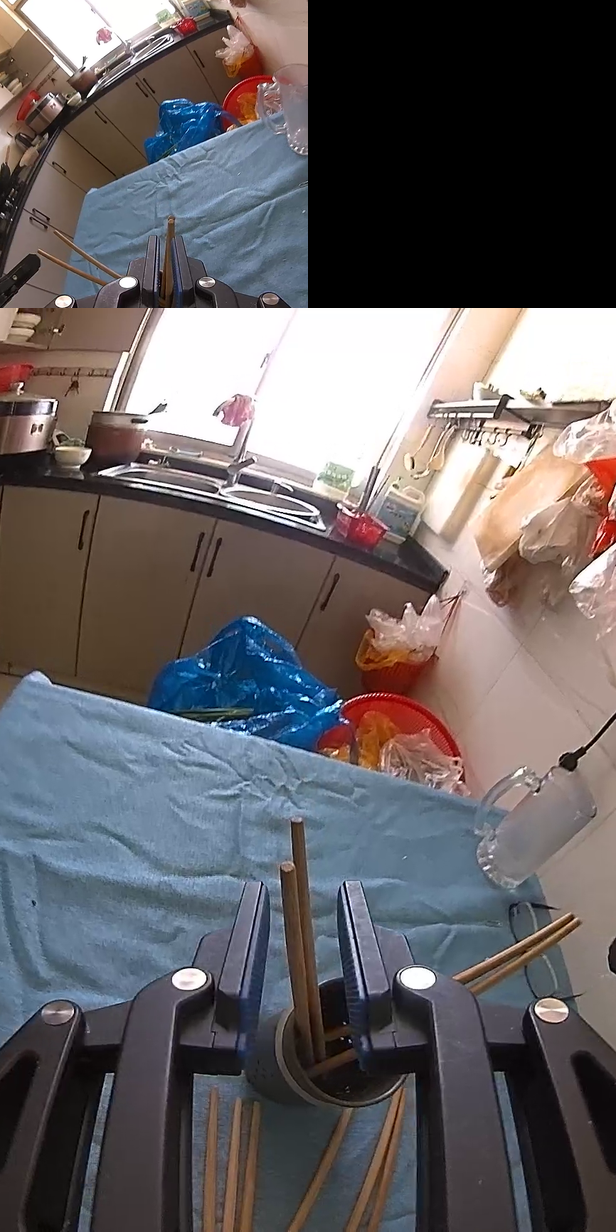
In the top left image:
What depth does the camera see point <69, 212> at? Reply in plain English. Relative to the camera, point <69, 212> sits at a depth of 124.8cm.
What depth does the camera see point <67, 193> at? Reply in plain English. Relative to the camera, point <67, 193> sits at a depth of 129.9cm.
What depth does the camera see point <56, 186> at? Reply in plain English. Relative to the camera, point <56, 186> sits at a depth of 124.4cm.
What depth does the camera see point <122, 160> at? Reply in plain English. Relative to the camera, point <122, 160> sits at a depth of 175.3cm.
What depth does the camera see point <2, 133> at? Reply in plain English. Relative to the camera, point <2, 133> sits at a depth of 152.3cm.
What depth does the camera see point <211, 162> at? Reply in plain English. Relative to the camera, point <211, 162> sits at a depth of 43.2cm.
